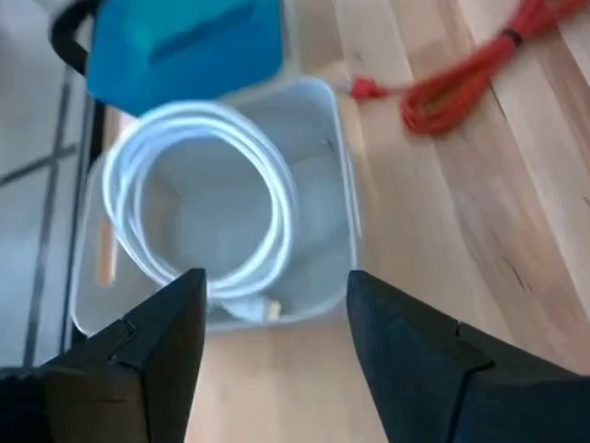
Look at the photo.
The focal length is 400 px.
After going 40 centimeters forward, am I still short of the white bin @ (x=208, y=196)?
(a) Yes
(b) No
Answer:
b
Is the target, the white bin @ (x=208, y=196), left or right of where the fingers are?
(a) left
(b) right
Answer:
a
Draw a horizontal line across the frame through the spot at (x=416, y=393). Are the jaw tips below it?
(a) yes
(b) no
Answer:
b
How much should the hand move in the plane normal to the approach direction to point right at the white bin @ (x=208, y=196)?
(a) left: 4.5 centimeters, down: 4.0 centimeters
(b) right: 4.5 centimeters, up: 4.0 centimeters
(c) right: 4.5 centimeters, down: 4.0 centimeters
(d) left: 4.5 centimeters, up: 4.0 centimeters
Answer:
a
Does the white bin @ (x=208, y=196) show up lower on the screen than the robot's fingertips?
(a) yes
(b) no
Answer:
b
